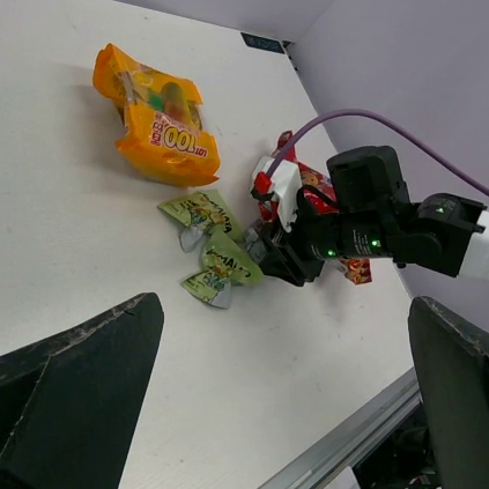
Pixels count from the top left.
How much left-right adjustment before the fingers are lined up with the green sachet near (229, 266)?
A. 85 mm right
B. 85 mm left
B
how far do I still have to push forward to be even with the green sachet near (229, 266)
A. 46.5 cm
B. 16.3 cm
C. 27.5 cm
C
